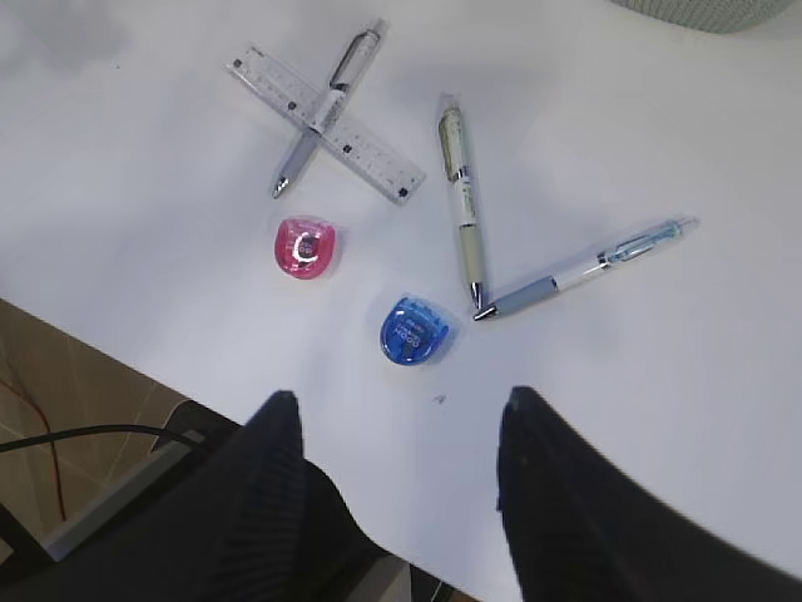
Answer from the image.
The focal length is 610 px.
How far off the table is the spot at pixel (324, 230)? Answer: 0.015 metres
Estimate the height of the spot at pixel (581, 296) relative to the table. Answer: 0.000 metres
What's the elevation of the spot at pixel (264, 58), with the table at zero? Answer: 0.018 metres
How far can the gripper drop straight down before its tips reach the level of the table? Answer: 0.278 metres
